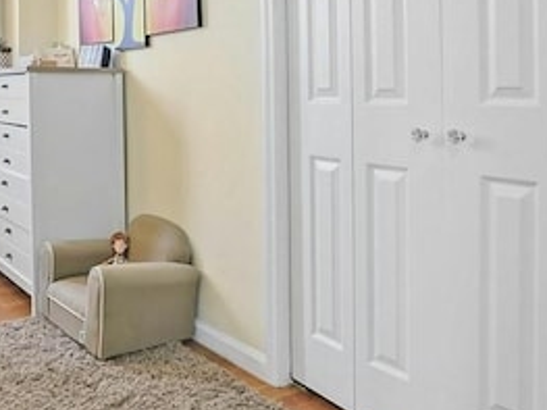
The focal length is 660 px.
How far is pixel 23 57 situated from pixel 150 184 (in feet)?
4.32

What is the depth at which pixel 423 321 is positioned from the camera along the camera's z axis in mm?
2000

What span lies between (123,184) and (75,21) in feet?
3.56

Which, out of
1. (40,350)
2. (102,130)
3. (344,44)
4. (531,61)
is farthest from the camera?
(102,130)

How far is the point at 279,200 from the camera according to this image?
2373 mm

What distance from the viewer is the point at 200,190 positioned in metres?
2.72

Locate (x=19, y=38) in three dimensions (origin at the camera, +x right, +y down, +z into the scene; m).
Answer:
(-1.52, -0.99, 3.70)

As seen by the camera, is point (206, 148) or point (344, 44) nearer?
point (344, 44)

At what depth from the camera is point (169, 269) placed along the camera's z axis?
2.65 meters

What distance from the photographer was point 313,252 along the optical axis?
235 centimetres

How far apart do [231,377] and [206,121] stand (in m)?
0.97

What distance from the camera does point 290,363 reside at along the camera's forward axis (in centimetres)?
247

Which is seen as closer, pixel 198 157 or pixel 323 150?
pixel 323 150

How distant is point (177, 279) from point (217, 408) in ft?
1.98

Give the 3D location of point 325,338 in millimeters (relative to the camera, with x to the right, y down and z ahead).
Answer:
(158, 433, 2343)

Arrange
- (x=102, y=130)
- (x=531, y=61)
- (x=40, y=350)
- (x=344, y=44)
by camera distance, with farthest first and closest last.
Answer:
(x=102, y=130)
(x=40, y=350)
(x=344, y=44)
(x=531, y=61)

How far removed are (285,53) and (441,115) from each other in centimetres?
66

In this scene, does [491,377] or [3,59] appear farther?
[3,59]

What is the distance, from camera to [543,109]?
5.37 ft

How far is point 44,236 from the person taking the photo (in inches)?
116

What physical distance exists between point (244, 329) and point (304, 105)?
0.89 metres

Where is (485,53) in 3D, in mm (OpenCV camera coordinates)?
(527, -392, 1731)

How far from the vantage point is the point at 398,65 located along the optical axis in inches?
76.8
